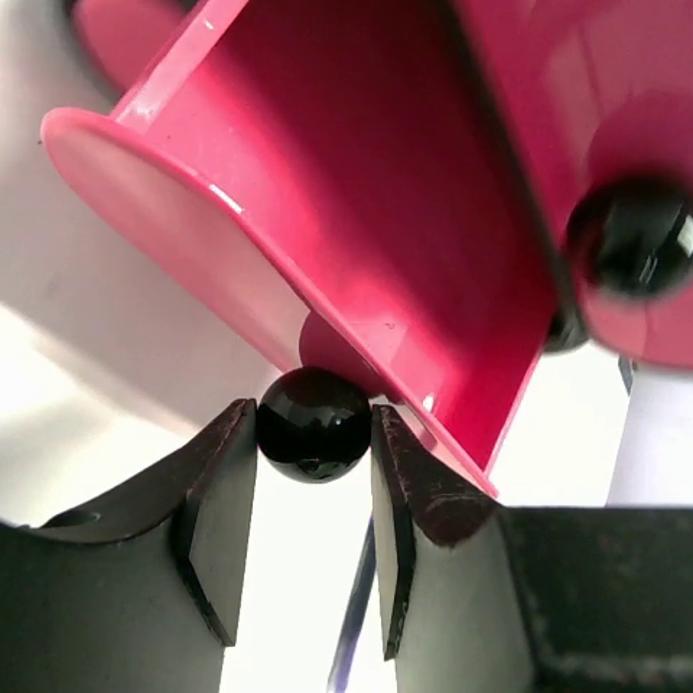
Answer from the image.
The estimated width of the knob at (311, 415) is 3.0 centimetres.
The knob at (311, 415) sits 14.1 centimetres from the camera.
